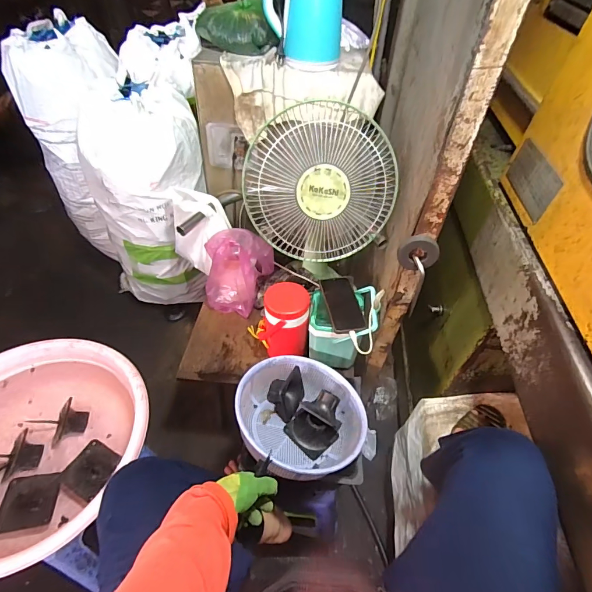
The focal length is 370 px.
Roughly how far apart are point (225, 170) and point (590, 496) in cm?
117.6

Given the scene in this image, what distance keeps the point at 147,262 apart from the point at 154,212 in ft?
0.802

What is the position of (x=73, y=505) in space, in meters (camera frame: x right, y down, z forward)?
(-0.422, 0.397, 0.702)

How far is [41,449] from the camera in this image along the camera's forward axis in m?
0.755

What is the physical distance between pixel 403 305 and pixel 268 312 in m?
0.290

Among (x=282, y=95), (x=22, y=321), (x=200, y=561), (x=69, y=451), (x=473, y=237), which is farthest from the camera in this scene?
(x=22, y=321)

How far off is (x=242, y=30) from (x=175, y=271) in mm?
783

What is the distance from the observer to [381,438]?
49.70 inches

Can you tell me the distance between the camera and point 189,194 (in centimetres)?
107.9

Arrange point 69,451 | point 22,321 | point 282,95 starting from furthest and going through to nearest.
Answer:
point 22,321, point 282,95, point 69,451

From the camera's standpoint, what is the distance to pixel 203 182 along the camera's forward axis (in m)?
1.269

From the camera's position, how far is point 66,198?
1526 mm

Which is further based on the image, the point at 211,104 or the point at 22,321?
the point at 22,321

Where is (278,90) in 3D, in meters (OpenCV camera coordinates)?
(-0.049, -0.571, 1.036)

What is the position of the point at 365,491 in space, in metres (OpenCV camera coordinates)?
(0.218, 0.618, 1.161)

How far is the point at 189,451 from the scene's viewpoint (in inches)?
51.53

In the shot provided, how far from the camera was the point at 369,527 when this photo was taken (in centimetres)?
110.4

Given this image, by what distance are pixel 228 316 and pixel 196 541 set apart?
25.90 inches

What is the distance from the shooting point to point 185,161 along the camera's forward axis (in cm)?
112.3

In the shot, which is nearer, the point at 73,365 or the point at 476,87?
the point at 476,87

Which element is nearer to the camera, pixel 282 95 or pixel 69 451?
pixel 69 451

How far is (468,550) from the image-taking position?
428 millimetres

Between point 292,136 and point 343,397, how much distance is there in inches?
22.32
